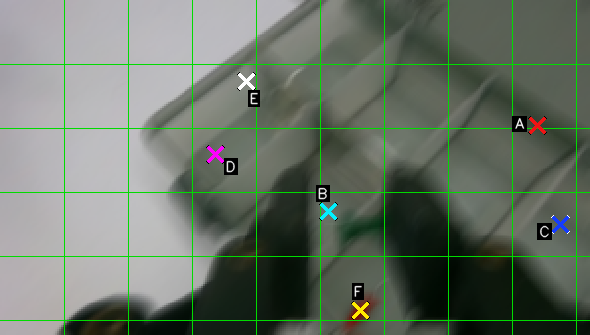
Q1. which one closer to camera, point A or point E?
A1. point A

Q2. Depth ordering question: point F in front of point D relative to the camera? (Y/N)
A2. Y

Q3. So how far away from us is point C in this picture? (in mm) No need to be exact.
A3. 170

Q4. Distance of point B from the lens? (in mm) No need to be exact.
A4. 186

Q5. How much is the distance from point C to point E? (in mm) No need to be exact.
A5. 175

